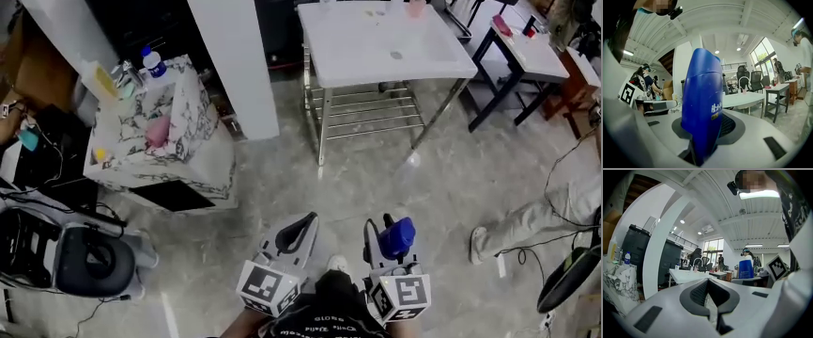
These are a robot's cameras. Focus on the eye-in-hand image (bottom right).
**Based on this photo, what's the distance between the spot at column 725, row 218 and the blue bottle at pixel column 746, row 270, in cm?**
232.1

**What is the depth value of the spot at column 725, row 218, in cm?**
174.6

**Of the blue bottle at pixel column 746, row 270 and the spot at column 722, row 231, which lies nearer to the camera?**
blue bottle at pixel column 746, row 270

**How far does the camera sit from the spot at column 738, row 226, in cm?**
195.0

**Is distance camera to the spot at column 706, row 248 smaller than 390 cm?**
Nope

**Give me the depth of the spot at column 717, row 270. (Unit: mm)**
1896

